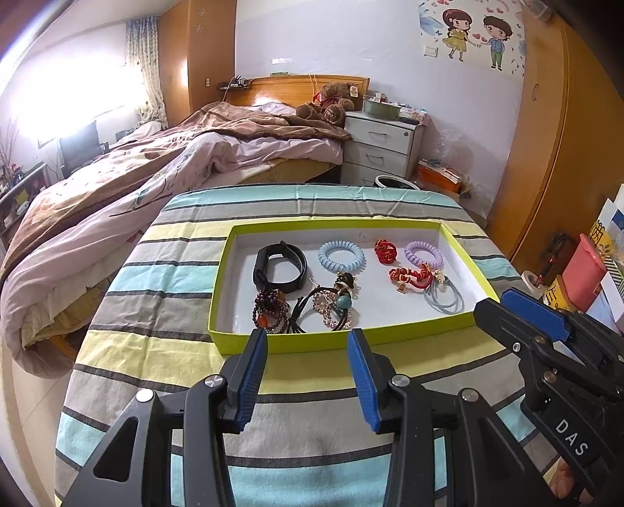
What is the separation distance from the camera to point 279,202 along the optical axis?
37.6 centimetres

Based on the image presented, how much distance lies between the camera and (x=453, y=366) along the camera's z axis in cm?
17.8

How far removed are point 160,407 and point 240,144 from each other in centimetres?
99.0

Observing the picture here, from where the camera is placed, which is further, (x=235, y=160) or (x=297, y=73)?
(x=297, y=73)

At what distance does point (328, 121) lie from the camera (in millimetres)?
1161

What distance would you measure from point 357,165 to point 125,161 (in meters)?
1.318

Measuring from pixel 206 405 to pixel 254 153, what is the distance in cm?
96.8

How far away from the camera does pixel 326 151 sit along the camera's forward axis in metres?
1.085

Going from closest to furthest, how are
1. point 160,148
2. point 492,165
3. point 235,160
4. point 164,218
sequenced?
point 164,218
point 235,160
point 160,148
point 492,165

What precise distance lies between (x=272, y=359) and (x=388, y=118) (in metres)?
1.298

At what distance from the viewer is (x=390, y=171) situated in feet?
3.865

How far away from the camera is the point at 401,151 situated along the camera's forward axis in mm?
1072

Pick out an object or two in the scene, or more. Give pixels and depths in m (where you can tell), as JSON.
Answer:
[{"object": "blue coil tie", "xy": [341, 257]}, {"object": "bed", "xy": [176, 156]}, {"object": "black band", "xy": [279, 267]}, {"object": "dark bead bracelet", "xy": [269, 310]}, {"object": "striped tablecloth", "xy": [164, 359], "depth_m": 0.171}, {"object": "red bracelet", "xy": [412, 276]}]

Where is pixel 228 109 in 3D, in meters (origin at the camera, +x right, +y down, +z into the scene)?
(-0.685, -1.378, 1.595)

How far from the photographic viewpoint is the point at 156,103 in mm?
1705

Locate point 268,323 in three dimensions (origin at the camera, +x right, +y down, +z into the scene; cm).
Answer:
(-3.5, 4.3, 20.2)

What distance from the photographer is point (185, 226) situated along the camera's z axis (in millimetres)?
322

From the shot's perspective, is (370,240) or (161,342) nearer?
(161,342)
